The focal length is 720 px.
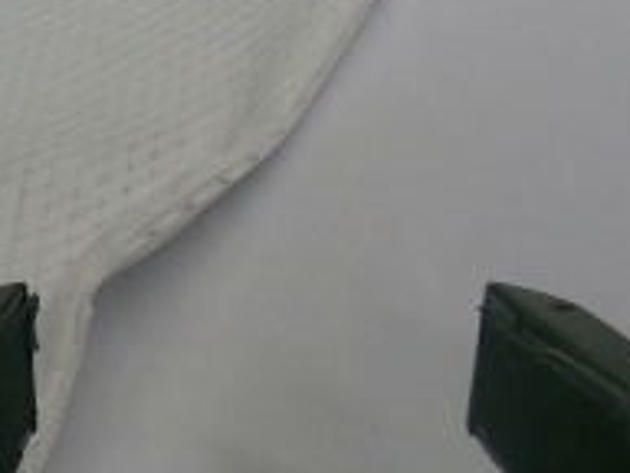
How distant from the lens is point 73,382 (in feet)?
0.503

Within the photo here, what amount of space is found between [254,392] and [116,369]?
3.2 centimetres

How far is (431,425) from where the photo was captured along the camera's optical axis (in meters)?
0.163

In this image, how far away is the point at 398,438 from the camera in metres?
0.160

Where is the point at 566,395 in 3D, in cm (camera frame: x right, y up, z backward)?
(2.7, -1.8, -8.3)

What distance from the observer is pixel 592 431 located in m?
0.079

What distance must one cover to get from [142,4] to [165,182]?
2.84 inches

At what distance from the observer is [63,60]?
0.688ft

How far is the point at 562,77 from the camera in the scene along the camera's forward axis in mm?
235

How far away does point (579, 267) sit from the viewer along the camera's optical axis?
195 millimetres

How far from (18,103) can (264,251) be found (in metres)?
0.085

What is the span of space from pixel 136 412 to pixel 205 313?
0.097 feet

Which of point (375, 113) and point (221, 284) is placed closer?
point (221, 284)

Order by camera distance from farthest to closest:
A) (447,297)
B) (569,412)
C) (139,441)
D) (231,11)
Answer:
1. (231,11)
2. (447,297)
3. (139,441)
4. (569,412)

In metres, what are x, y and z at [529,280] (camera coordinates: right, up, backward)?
(0.053, -0.012, -0.191)

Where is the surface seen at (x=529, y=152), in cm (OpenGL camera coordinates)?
(5.9, 2.3, -21.5)

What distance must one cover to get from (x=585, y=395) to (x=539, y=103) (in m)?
0.161

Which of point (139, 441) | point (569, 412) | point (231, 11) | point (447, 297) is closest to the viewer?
point (569, 412)

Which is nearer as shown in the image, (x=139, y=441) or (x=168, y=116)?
(x=139, y=441)

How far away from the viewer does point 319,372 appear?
6.54 inches

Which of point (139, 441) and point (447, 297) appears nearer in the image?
point (139, 441)

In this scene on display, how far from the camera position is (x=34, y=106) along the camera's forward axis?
7.79 inches

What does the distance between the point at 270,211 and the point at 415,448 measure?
70 mm
